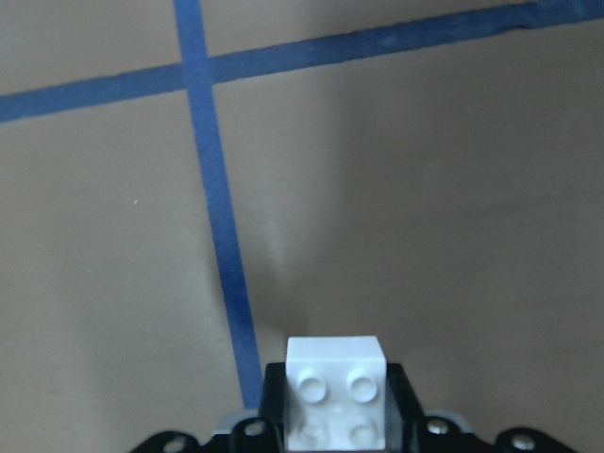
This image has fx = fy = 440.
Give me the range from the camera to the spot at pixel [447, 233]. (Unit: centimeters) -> 17 cm from the camera.
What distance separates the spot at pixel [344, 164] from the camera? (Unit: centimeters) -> Estimated at 17 cm.
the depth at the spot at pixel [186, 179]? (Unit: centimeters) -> It's 17 cm away.
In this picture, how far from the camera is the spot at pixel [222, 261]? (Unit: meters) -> Around 0.18 m.
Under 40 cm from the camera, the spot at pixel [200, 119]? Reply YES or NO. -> YES.
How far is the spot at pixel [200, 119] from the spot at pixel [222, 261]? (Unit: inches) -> About 2 in, straight-line.
